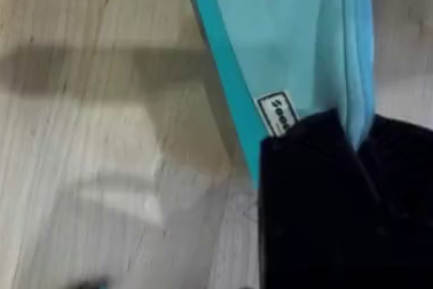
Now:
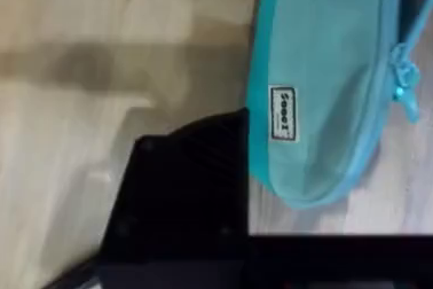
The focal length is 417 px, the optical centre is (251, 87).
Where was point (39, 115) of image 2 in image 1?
[6, 130]
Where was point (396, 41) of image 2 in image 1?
moved
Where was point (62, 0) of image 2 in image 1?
[32, 0]
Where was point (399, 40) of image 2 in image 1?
moved
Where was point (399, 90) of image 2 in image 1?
moved
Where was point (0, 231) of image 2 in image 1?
out of view
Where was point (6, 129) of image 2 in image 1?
out of view
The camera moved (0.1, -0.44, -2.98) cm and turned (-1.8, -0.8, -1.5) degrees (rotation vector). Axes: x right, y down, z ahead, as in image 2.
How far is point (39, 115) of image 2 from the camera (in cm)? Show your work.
In image 1: (6, 130)
Lens distortion: small
Without the rotation = (6, 130) rotated by (1.8, 0.8, 1.5) degrees = (14, 110)
Shift in x = 14 − 39 = -25 px
Pixels from centre = 14 − 251 = -237 px
Depth = (focal length × move right − pixels from centre × move ahead) / shift = (417 × 0.1 − (-237) × (-2.98)) / (-25) = (41.7 − 706.26) / (-25) = -664.56 / (-25) = 26.6 cm
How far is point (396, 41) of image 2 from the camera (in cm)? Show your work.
In image 1: it moved, so can't triangulate
Depth by eye ≈ 21.5 cm
